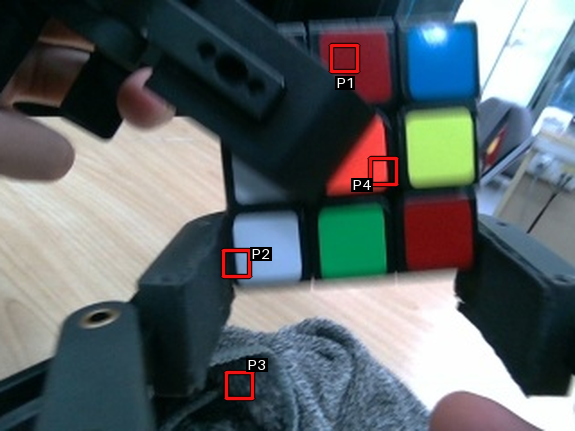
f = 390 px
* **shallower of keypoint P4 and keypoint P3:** keypoint P4
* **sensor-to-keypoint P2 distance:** 8.8 centimetres
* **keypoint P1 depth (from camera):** 9.7 centimetres
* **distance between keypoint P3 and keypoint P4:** 10.6 centimetres
